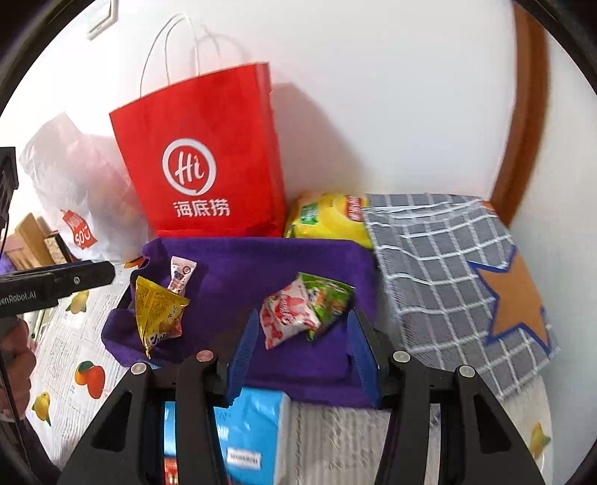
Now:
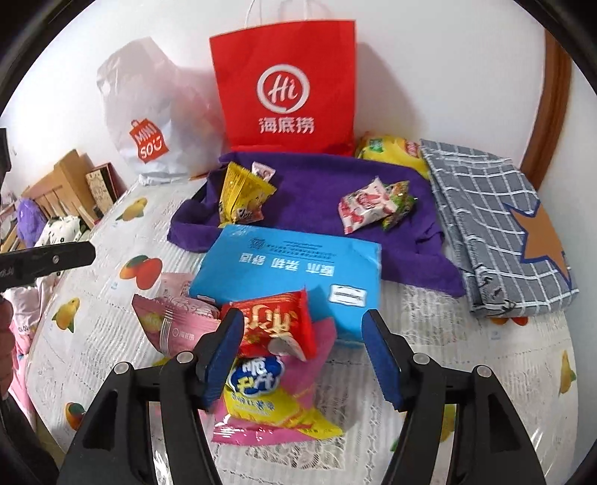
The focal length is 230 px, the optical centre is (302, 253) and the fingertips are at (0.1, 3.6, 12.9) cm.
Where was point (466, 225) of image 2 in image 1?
[416, 319]
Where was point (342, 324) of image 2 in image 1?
[242, 482]
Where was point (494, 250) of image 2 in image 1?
[450, 348]
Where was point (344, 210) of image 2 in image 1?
[265, 318]
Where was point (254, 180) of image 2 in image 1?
[163, 296]
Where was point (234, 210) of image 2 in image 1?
[145, 337]
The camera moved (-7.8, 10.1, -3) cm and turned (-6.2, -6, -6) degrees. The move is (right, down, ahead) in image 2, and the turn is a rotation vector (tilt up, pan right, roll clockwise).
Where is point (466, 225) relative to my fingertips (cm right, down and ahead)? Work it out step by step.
Match in image 1: (416, 319)
Lens distortion: too large to triangulate
Depth ≈ 22.4 cm
Right of the camera ≈ 19.7 cm
Down from the camera ≈ -3.5 cm
Offset = (right, down, depth) − fingertips = (19.7, -3.5, 22.4) − (0.1, 3.6, 12.9) = (19.6, -7.1, 9.5) cm
Between the fingers? no
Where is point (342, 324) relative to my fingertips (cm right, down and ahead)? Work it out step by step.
Match in image 1: (242, 482)
Lens distortion: too large to triangulate
Depth ≈ 15.4 cm
Right of the camera ≈ 2.8 cm
Down from the camera ≈ 4.9 cm
Offset = (right, down, depth) − fingertips = (2.8, 4.9, 15.4) − (0.1, 3.6, 12.9) = (2.7, 1.3, 2.5) cm
Between the fingers? no
